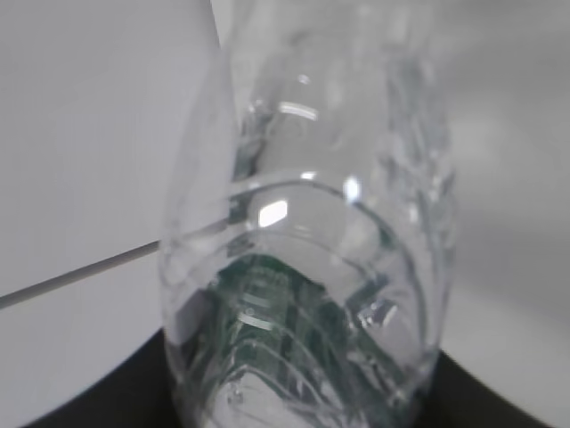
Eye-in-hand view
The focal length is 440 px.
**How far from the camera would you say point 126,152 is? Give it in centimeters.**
Approx. 34.4 centimeters

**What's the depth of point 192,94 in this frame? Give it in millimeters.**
Approx. 374 millimeters

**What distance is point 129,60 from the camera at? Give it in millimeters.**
Approx. 342 millimeters

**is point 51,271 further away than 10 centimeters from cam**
Yes

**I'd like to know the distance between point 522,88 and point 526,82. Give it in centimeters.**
Approx. 0.3 centimeters

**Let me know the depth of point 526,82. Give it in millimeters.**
Approx. 189 millimeters

